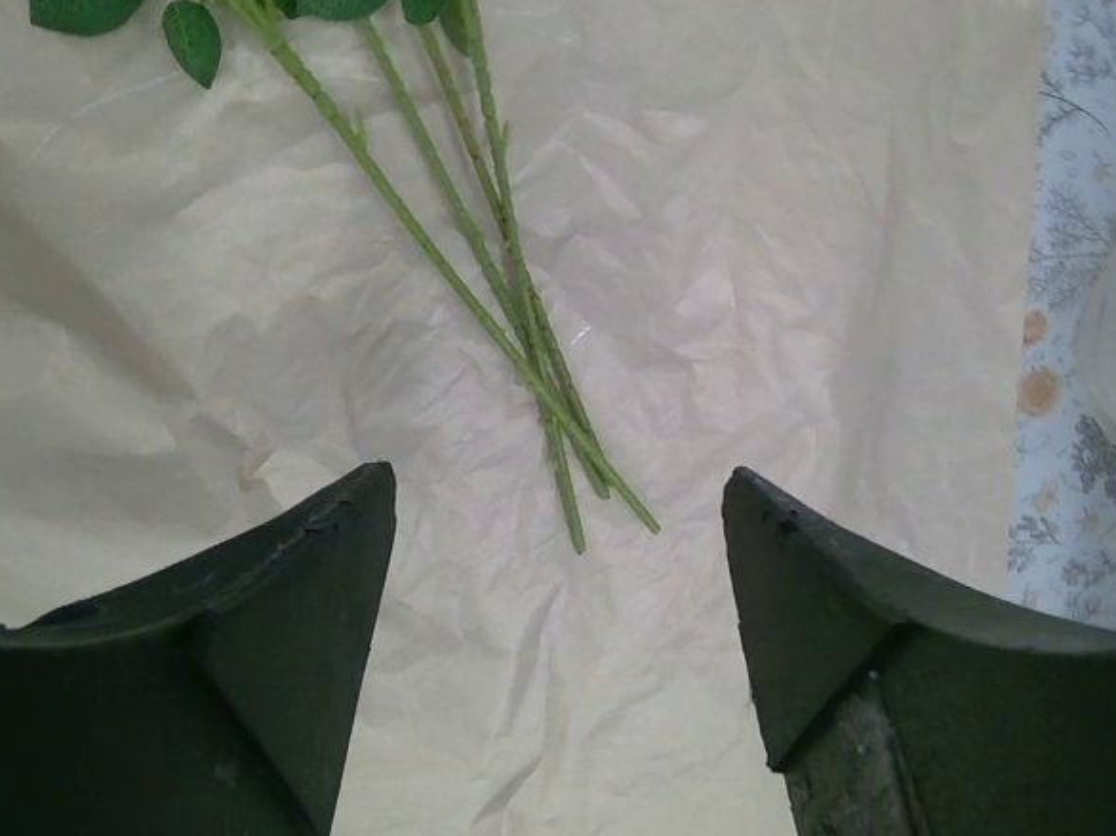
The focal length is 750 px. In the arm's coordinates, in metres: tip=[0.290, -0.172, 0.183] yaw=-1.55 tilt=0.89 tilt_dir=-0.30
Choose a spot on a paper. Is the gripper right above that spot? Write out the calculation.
Paper: pixel (776, 120)
Spot straight below the gripper: (410, 415)
Offset right in the picture ≈ 0.174 m
Offset up in the picture ≈ 0.140 m
Picture right, in the arm's axes = (cos(yaw), sin(yaw)) = (cos(-1.55), sin(-1.55)) = (0.021, -1.000)
Picture up, in the arm's axes = (-sin(yaw), cos(yaw)) = (1.000, 0.021)
Move = offset right × picture right + offset up × picture up = 0.174 × (0.021, -1.000) + 0.140 × (1.000, 0.021) = (0.144, -0.171) m
Goal = tip + move = (0.290, -0.172) + (0.144, -0.171) = (0.434, -0.343) m
Length of the move = √(0.144² + (-0.171)²) = 0.224 m
Lined up (within 0.02 m)? 0.224 ≥ 0.02, so no
